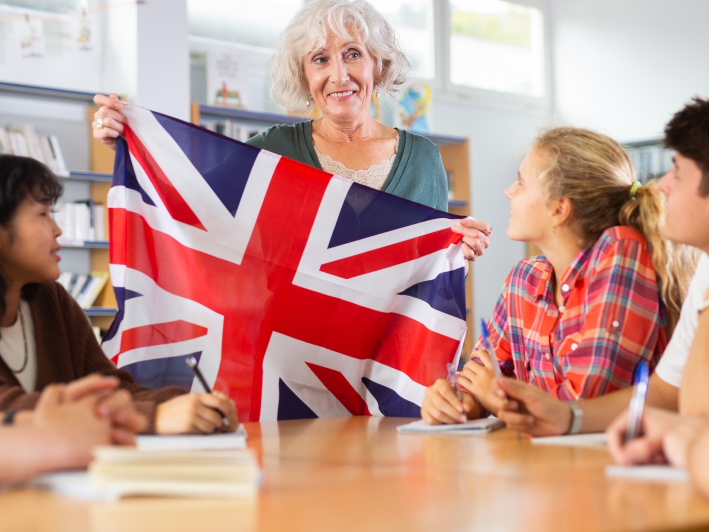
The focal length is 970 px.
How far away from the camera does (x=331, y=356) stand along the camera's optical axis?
8.43 ft

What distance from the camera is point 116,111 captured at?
262 cm

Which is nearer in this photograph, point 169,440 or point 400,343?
point 169,440

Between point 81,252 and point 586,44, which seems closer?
point 81,252

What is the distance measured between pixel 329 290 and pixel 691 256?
35.8 inches

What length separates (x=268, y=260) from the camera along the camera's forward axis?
2584 mm

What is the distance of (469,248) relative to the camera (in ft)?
8.81

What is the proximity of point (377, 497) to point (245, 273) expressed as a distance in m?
1.36

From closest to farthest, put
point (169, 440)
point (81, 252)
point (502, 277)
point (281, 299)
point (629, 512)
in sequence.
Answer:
point (629, 512) < point (169, 440) < point (281, 299) < point (81, 252) < point (502, 277)

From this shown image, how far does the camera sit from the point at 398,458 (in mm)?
1654

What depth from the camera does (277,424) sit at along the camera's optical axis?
220 cm

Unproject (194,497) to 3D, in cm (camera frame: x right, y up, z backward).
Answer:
(-21, -30, -127)

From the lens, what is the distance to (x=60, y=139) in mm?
6214

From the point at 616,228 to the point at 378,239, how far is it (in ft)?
2.26

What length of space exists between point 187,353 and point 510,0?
704cm

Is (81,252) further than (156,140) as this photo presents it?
Yes

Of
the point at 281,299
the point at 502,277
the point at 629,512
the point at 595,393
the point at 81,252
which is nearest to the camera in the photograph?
the point at 629,512

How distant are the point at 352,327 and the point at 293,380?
0.69 feet

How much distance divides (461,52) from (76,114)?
368 centimetres

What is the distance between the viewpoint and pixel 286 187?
8.78 ft

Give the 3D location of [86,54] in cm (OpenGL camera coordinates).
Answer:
(-177, 140, -639)

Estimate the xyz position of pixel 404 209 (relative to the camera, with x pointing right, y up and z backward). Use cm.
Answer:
(14, 16, -272)

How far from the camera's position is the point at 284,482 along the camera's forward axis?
1.39m
